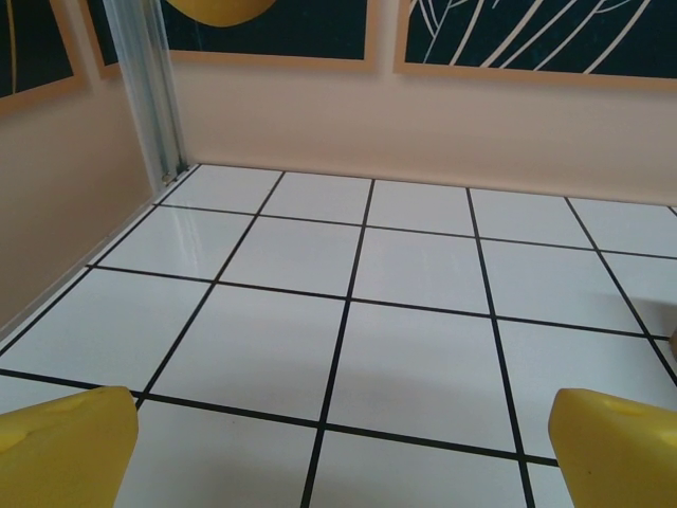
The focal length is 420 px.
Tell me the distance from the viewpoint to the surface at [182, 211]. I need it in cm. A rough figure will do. around 39 cm
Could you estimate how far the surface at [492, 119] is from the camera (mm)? around 440 mm
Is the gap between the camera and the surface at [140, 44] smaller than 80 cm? yep
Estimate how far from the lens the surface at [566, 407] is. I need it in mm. around 88 mm
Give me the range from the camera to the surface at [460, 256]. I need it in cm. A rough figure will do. around 34 cm
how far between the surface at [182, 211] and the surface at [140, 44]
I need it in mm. around 191 mm
